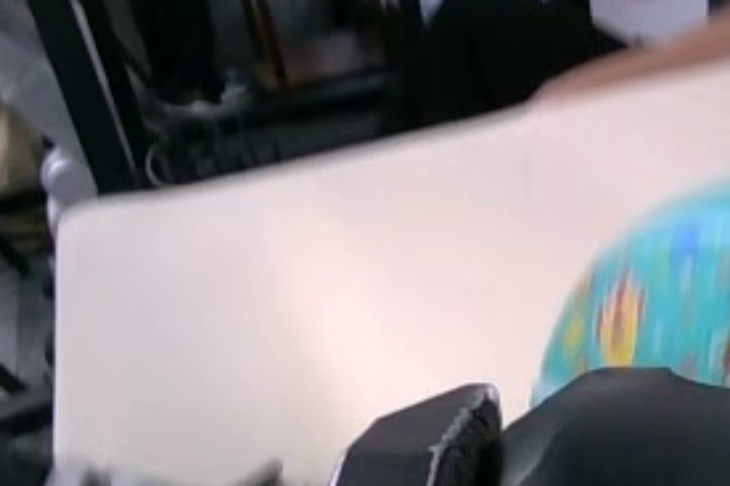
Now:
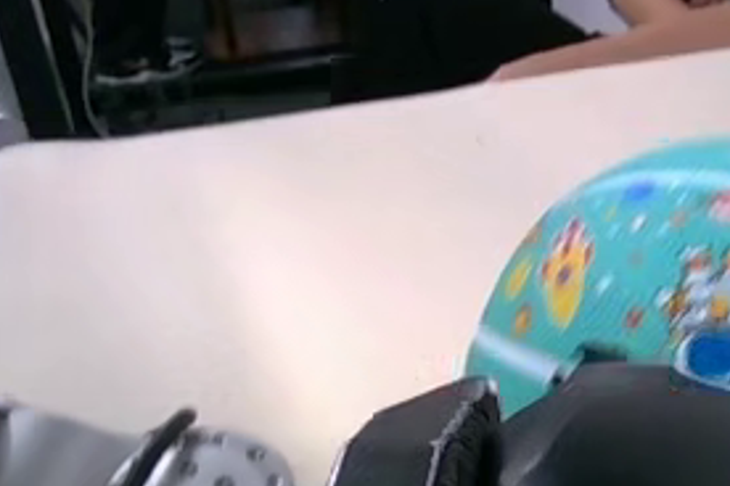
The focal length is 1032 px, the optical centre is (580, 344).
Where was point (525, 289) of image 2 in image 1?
[581, 340]
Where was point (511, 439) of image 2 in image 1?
on the gripper
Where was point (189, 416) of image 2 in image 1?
[275, 467]
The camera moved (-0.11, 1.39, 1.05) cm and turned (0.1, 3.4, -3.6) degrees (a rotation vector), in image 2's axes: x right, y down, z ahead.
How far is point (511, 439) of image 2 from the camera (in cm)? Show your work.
Same point in image 1: it moves with the camera, so can't triangulate
Depth by eye ~ 8.5 cm
